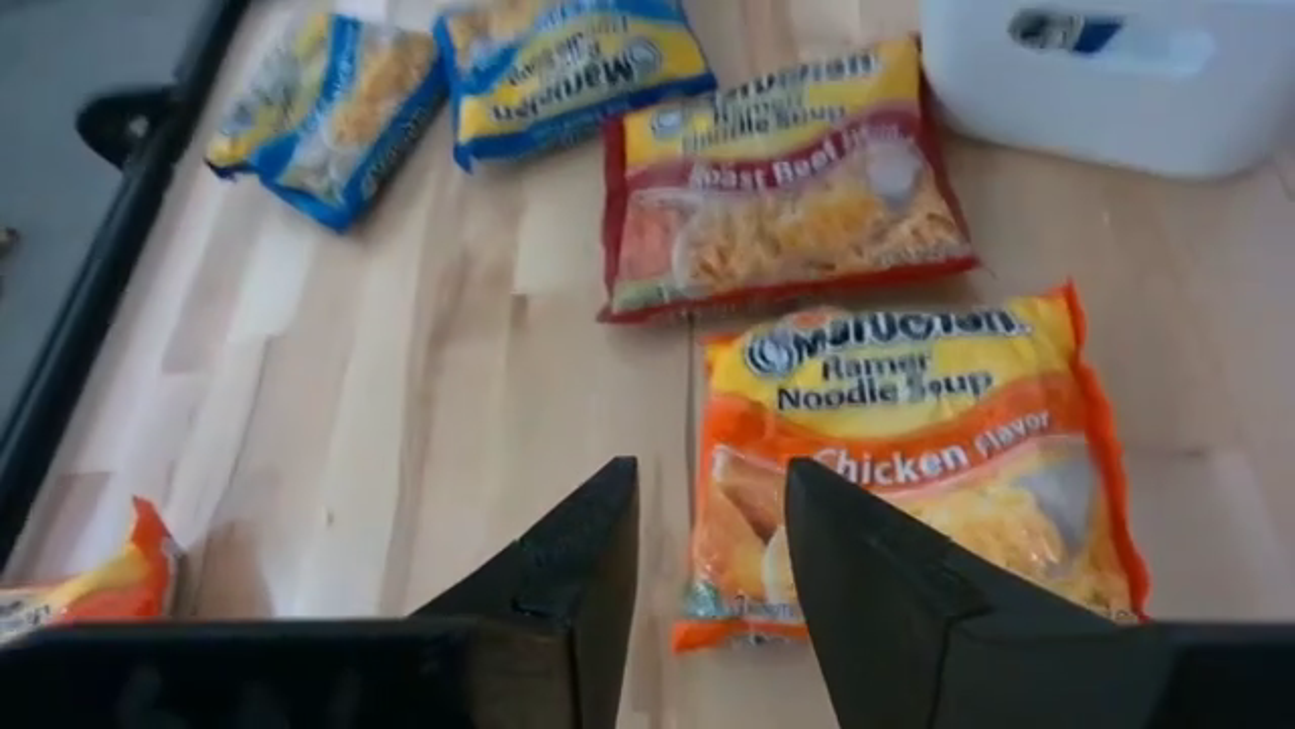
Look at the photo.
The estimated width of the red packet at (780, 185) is 0.14 m.
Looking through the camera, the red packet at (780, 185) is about 0.25 m away.
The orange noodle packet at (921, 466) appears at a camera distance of 0.20 m.
